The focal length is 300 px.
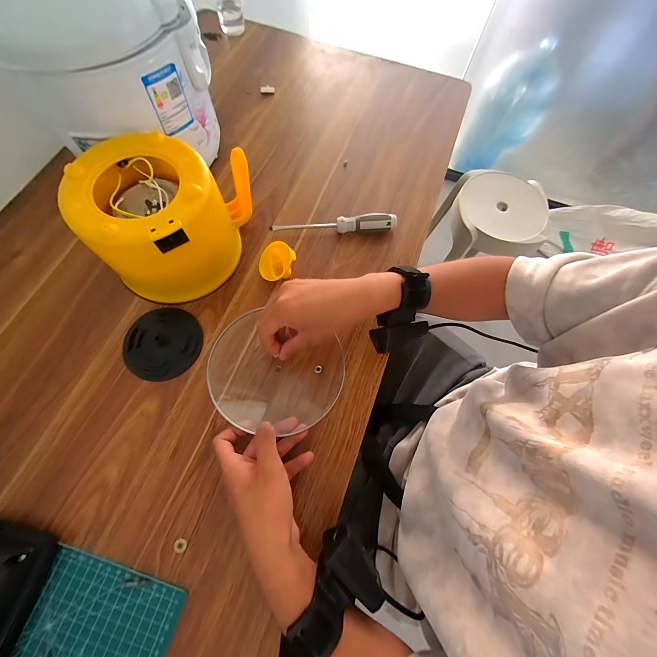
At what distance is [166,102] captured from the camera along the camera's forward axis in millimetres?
352

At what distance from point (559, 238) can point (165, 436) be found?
5.395ft

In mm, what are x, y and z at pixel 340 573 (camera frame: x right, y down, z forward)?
(10, 214, 259)

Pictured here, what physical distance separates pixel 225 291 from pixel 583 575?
0.42 meters

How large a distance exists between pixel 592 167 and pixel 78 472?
1.80m

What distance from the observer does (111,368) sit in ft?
1.23

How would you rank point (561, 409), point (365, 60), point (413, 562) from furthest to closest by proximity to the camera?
point (365, 60)
point (413, 562)
point (561, 409)

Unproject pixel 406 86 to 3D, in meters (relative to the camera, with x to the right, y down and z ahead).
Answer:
(0.150, -0.465, 0.570)

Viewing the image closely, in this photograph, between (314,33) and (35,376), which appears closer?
(35,376)

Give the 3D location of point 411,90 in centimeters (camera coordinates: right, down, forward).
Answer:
(15.8, -45.2, 56.4)

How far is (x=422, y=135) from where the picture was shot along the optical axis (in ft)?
1.80

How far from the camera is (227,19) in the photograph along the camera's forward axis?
0.63 meters

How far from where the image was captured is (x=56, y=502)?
316 millimetres

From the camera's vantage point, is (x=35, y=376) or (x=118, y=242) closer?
(x=118, y=242)

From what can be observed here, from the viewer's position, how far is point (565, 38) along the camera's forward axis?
3.047ft

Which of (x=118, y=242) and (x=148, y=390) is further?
(x=148, y=390)

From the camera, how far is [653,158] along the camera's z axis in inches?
43.93

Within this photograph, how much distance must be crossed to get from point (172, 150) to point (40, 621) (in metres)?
0.49

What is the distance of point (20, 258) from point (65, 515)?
35.9 centimetres

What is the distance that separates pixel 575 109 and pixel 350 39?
2.947 ft

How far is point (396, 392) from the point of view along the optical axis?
0.53 m

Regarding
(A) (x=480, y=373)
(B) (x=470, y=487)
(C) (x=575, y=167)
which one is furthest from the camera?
(C) (x=575, y=167)

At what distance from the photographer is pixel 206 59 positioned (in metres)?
0.40
